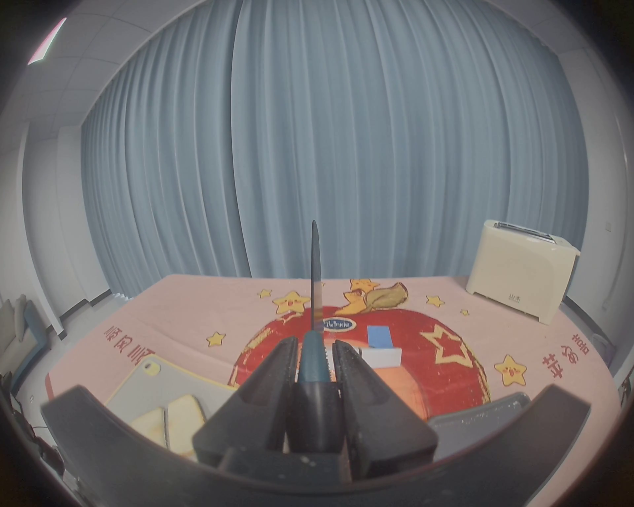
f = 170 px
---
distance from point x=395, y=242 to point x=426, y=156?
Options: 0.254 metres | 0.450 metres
0.450 metres
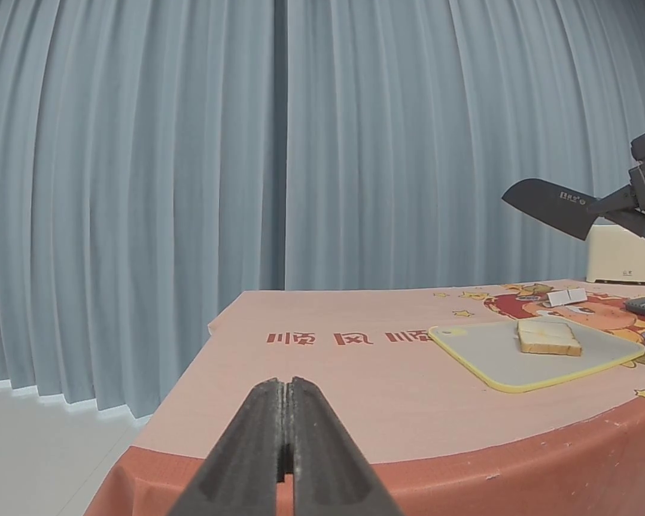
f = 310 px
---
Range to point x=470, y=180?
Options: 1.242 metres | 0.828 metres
1.242 metres
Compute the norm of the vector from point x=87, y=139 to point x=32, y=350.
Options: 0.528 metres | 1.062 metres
1.062 metres
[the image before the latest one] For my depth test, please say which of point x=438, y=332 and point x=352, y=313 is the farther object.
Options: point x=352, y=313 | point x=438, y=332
point x=352, y=313
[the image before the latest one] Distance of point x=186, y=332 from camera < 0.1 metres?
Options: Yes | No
No
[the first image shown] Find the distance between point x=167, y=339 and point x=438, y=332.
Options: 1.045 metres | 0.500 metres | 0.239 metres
0.500 metres
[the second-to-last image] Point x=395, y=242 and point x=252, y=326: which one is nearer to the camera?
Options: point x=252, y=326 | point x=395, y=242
point x=252, y=326
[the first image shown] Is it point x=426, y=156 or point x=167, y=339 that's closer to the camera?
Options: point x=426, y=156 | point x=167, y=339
point x=167, y=339
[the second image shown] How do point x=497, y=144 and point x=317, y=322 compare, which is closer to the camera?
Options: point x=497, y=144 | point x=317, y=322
point x=317, y=322
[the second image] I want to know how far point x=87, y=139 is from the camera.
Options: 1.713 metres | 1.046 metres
1.046 metres
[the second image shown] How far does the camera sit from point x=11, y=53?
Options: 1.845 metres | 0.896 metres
0.896 metres
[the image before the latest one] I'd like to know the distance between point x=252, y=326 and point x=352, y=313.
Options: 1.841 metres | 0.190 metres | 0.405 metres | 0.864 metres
0.190 metres
